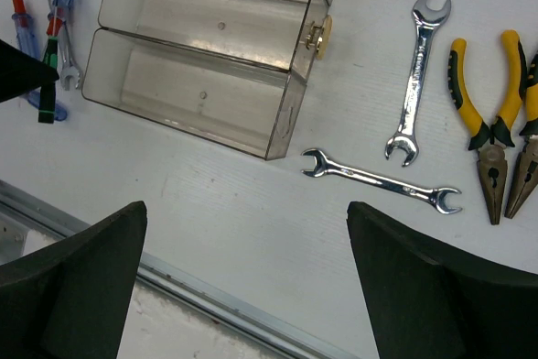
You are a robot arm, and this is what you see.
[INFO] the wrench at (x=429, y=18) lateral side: Right
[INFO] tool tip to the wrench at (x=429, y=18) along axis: 22.0 cm
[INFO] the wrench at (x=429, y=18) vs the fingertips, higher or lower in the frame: Higher
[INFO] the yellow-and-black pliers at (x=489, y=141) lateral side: Right
